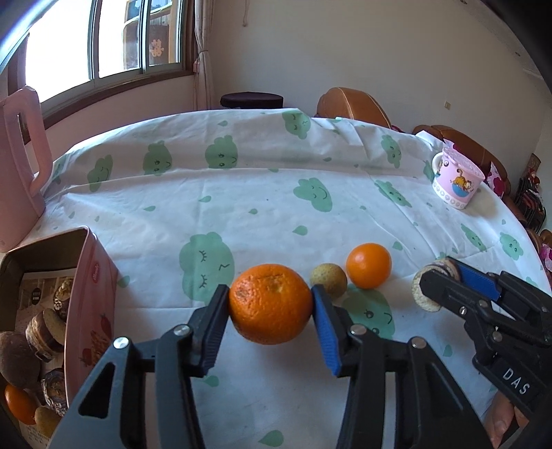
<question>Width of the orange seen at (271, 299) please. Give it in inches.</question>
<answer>~1.7 in.</answer>
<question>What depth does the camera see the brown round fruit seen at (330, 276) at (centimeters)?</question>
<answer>~13.9 cm.</answer>
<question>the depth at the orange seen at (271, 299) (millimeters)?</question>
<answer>~100 mm.</answer>
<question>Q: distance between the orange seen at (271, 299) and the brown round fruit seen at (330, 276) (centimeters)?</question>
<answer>~5.6 cm.</answer>
